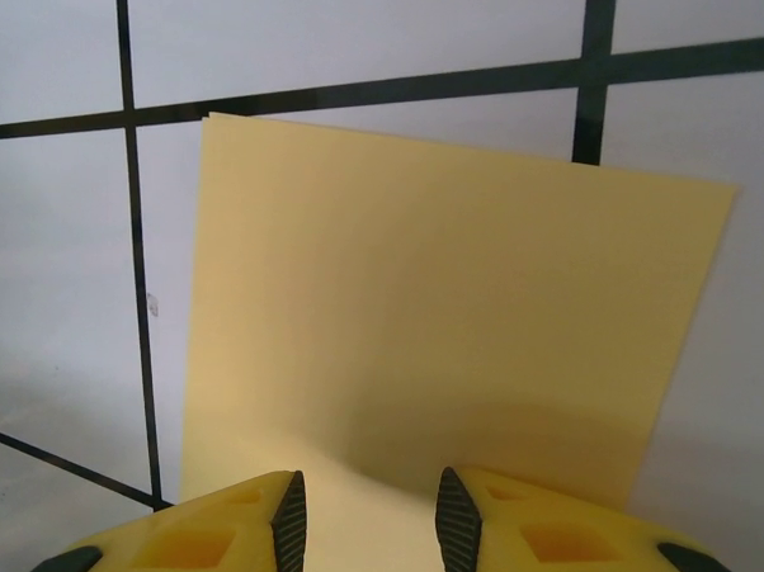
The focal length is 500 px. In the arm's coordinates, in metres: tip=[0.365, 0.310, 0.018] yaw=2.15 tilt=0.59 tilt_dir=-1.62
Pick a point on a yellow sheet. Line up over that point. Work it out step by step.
Yellow sheet: at (414, 307)
Where the gripper would land: (391, 480)
Error right in the image ≈ 0.006 m
Error up in the image ≈ 0.034 m
Image right, in the arm's axes = (cos(yaw), sin(yaw)) = (cos(2.15), sin(2.15)) = (-0.547, 0.837)
Image up, in the arm's axes = (-sin(yaw), cos(yaw)) = (-0.837, -0.547)
Move = error right × image right + error up × image up = 0.006 × (-0.547, 0.837) + 0.034 × (-0.837, -0.547) = (-0.032, -0.014) m
Target = tip + move = (0.365, 0.310) + (-0.032, -0.014) = (0.333, 0.296) m
Distance to move = √((-0.032)² + (-0.014)²) = 0.035 m
Lined up to begin with (within 0.02 m)? 0.035 ≥ 0.02, so no
